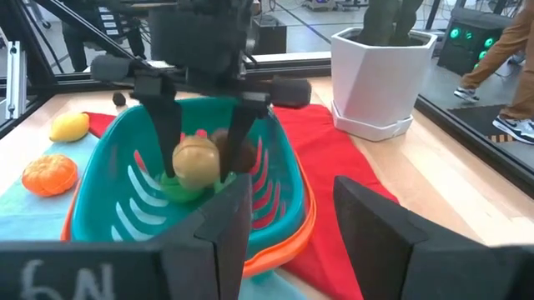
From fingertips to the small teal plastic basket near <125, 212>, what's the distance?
Approximately 20.7 cm

